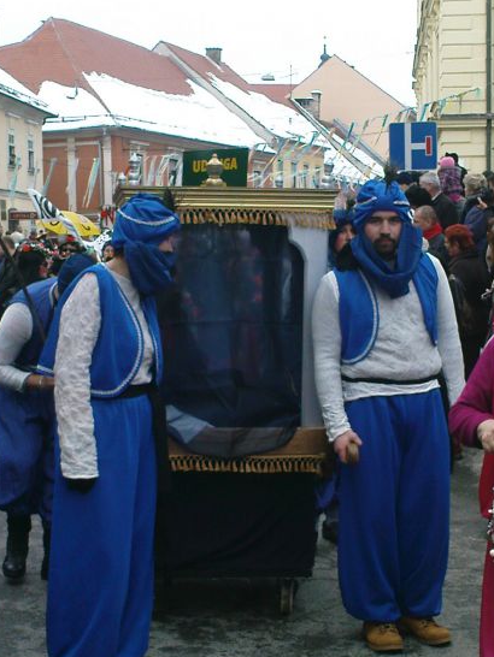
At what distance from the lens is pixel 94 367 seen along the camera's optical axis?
421 centimetres

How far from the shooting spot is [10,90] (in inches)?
1741

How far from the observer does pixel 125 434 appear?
4.22m

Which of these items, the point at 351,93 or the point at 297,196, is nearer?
the point at 297,196

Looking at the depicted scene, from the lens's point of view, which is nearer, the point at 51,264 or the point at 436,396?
the point at 436,396

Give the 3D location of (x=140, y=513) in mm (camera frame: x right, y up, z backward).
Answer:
(-407, -706, -4364)

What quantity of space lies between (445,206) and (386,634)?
7173 millimetres

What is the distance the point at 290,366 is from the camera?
5.19 metres

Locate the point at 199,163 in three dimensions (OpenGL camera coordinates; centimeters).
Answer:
(-26, 91, -635)

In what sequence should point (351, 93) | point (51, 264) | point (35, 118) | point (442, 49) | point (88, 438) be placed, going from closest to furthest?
1. point (88, 438)
2. point (51, 264)
3. point (442, 49)
4. point (35, 118)
5. point (351, 93)

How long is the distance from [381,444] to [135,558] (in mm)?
1222

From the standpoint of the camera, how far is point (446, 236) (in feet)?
30.5

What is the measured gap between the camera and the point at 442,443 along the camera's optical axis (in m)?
5.02

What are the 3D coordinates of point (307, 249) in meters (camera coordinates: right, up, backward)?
(0.27, 0.35, -5.17)

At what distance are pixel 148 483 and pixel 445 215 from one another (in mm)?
7628

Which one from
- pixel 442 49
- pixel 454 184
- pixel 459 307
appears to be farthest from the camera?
pixel 442 49

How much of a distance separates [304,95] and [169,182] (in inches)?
2831

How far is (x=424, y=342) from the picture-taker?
5.06 meters

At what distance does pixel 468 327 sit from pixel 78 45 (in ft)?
167

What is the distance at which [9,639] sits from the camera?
519cm

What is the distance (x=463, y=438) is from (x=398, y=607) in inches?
61.1

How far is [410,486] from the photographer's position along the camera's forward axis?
5003 millimetres

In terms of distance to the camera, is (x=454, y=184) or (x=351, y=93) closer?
(x=454, y=184)
